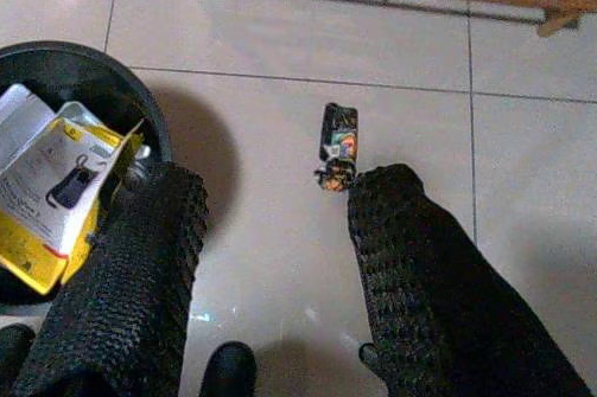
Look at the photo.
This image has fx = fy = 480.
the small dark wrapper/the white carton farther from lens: small dark wrapper
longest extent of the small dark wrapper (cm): 11.8
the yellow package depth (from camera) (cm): 48.2
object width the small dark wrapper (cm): 5.2
